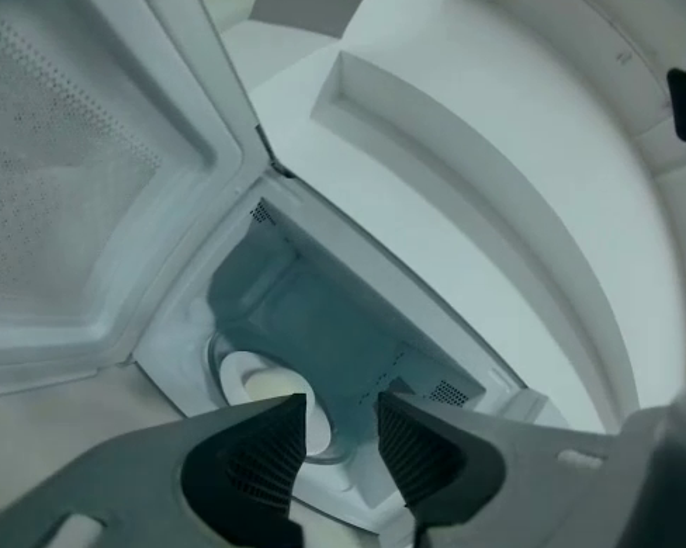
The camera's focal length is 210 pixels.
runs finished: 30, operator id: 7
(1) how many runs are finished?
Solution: 30 runs are finished.
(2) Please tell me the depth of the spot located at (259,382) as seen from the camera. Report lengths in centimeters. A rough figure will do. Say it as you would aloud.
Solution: Twenty centimetres
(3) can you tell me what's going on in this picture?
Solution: a two-fingered gripper is in front of an open white microwave that has a round white item with a pale yellow center inside.
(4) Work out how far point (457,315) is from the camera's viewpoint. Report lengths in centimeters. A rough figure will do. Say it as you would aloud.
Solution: Seventeen centimetres
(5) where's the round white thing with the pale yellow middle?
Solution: inside the open microwave
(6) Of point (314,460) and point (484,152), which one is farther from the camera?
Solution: Point (484,152)
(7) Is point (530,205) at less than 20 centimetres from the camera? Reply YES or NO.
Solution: NO
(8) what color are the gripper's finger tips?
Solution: they're black.
